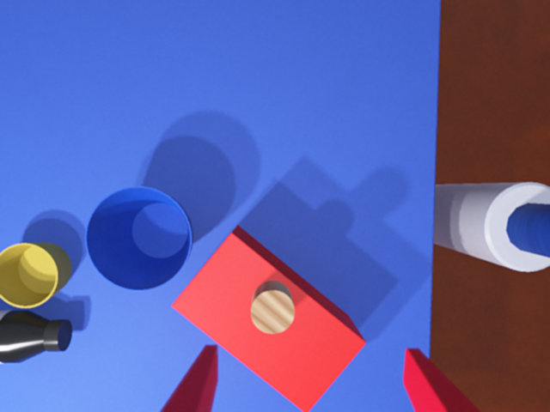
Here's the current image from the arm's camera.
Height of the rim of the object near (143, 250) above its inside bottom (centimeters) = 7
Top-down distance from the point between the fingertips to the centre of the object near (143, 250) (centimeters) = 12
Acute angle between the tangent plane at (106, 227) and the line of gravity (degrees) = 12
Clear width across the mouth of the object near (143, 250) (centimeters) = 9
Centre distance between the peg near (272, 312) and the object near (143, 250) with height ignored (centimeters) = 12
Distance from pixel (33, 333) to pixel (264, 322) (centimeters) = 23
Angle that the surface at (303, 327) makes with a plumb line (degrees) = 90
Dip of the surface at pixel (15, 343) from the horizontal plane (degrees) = 24
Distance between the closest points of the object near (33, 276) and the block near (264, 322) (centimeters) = 12
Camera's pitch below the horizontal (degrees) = 87
